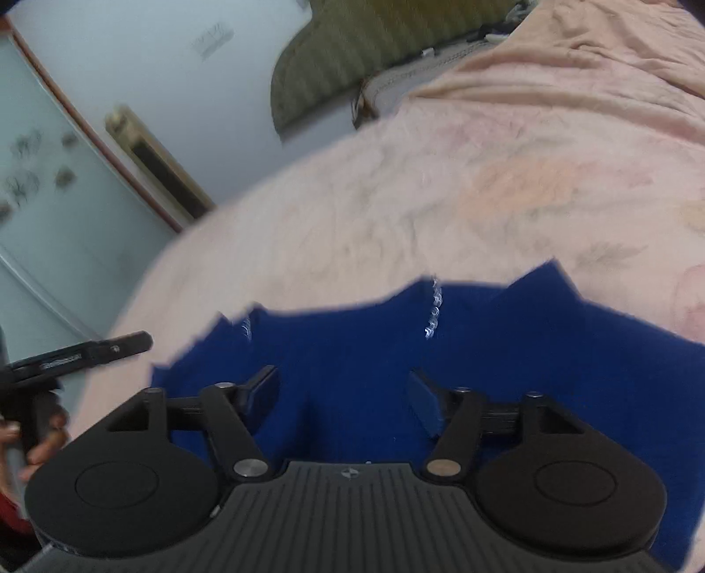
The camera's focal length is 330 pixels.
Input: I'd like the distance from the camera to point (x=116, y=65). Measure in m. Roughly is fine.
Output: 0.93 m.
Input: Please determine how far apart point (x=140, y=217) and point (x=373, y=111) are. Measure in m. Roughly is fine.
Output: 1.19 m.
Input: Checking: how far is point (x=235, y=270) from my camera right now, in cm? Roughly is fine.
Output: 42 cm.
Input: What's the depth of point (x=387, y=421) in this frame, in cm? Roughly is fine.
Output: 17 cm.
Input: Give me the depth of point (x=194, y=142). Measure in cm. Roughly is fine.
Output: 125 cm.
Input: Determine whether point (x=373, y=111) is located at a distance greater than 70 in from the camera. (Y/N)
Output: N.
